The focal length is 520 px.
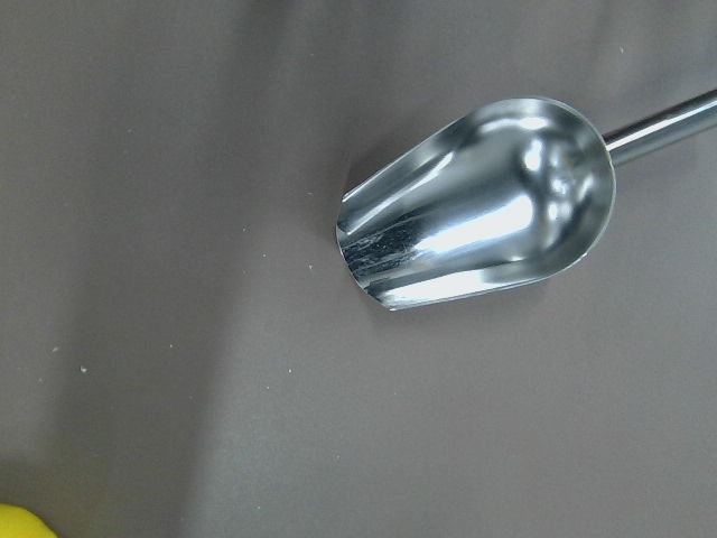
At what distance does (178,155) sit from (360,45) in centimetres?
12.1

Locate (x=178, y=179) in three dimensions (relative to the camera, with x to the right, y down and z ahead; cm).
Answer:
(-10.3, -5.0, 29.4)

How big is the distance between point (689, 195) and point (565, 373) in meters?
0.134

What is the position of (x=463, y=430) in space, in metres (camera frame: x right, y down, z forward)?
(0.064, 0.102, 0.322)

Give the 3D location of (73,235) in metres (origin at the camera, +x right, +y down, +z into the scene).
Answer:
(-0.162, -0.018, 0.292)

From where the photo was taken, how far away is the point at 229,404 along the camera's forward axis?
30.9 cm

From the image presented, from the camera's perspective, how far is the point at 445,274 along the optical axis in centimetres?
29.7

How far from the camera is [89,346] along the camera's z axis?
0.299 meters

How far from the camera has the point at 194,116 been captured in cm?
29.2

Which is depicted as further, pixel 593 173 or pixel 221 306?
pixel 221 306

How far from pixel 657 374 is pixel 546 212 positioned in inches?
5.40

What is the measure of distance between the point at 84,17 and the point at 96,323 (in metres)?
0.170

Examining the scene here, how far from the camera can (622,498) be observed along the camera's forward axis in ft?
1.100

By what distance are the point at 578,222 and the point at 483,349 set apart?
9.4cm

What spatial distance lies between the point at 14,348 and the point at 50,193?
91 millimetres

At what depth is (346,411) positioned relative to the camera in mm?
315

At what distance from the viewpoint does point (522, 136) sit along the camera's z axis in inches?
11.02

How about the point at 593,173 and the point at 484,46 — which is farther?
the point at 484,46

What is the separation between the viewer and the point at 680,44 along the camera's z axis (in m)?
0.311

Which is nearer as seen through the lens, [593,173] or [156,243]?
[593,173]

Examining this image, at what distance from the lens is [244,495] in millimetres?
315
